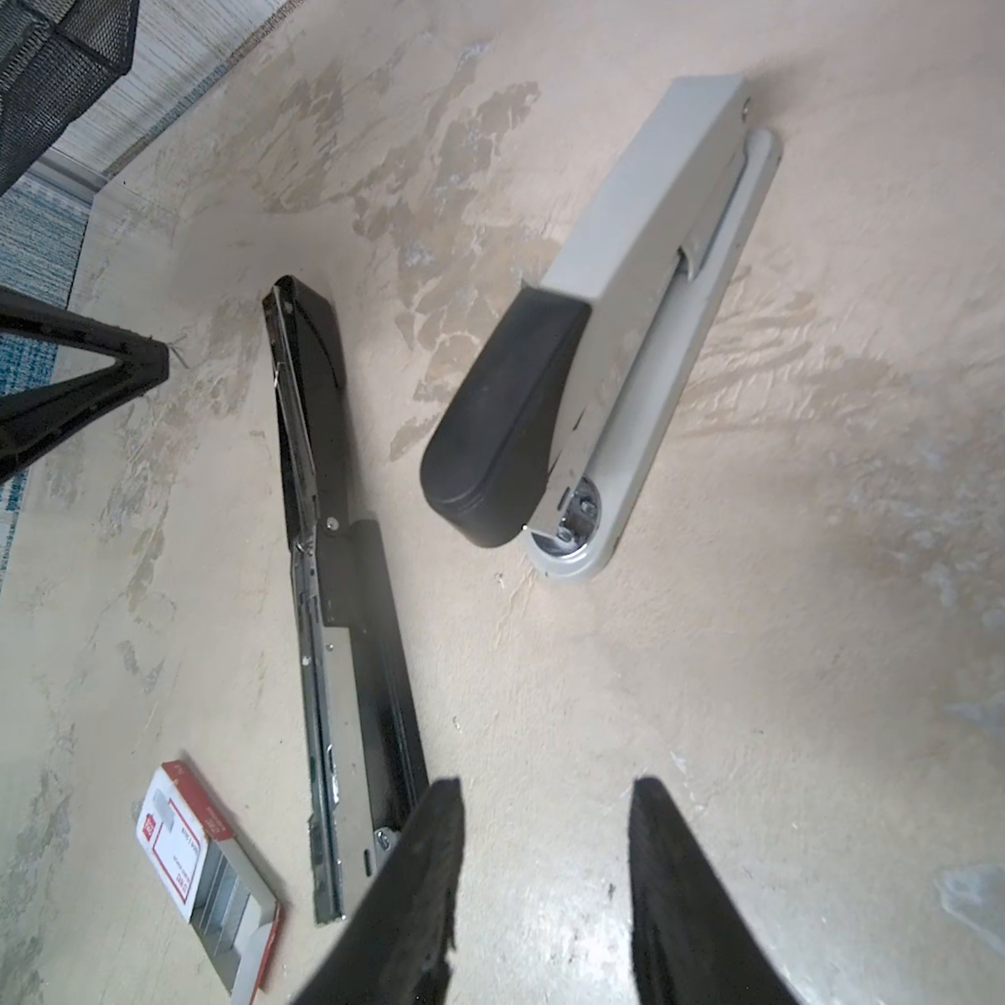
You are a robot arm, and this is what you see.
Suppose the grey staple strips seen at (224, 905) and the grey stapler seen at (620, 304) traded spots. Would the grey staple strips seen at (224, 905) then be farther from the camera than the grey stapler seen at (620, 304)?
(1) no
(2) yes
1
If the robot shifts sideways to the camera's left, does it go toward or away from the grey staple strips seen at (224, 905)?
(1) toward
(2) away from
1
Suppose a bug flipped the camera feed horizontally. Would the grey stapler seen at (620, 304) then show up to the left or right of the grey staple strips seen at (224, 905)?
(1) right
(2) left
2
If the grey staple strips seen at (224, 905) and the grey stapler seen at (620, 304) swapped places, would the grey staple strips seen at (224, 905) end up closer to the camera than it is now?
(1) no
(2) yes
2
